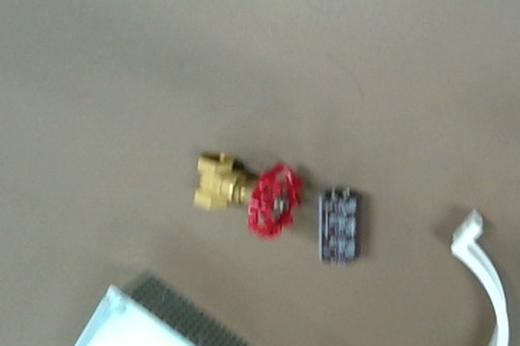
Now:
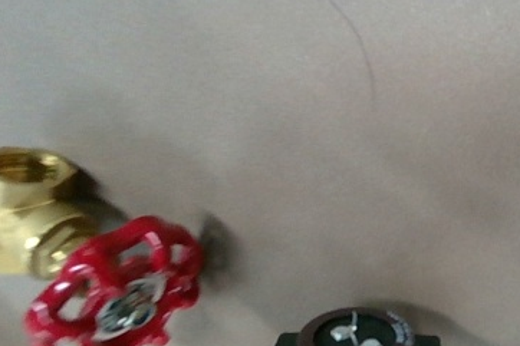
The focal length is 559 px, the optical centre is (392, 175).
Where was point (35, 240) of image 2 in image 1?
[232, 185]
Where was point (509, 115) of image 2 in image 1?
[416, 94]
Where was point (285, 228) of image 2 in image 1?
[334, 162]
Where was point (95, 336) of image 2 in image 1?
[271, 213]
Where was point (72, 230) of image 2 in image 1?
[245, 179]
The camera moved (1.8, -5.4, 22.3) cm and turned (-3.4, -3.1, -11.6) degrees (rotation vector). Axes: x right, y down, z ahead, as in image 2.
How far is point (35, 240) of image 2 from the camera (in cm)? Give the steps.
Match in image 1: (232, 185)
Lens distortion: small
With the camera's turn undone = (232, 185) rotated by (3.4, 3.1, 11.6) degrees = (268, 123)
Parallax in x = 268 - 35 = 233 px
Pixels from centre = 268 - 392 = -124 px
Depth = (focal length * move right - pixels from centre * move ahead) / parallax = (559 * 1.8 - (-124) * 22.3) / 233 = (1006.2 - (-2765.2)) / 233 = 3771.4 / 233 = 16.2 cm
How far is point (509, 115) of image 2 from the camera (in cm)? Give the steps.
Match in image 1: (416, 94)
Lens distortion: small
With the camera's turn undone = (416, 94) rotated by (3.4, 3.1, 11.6) degrees = (466, 69)
Parallax in y = 69 - 115 = -46 px
Pixels from centre = 69 - 175 = -106 px
Depth = (focal length * move down - pixels from centre * move ahead) / parallax = (559 * (-5.4) - (-106) * 22.3) / (-46) = (-3018.6 - (-2363.8)) / (-46) = -654.8 / (-46) = 14.2 cm
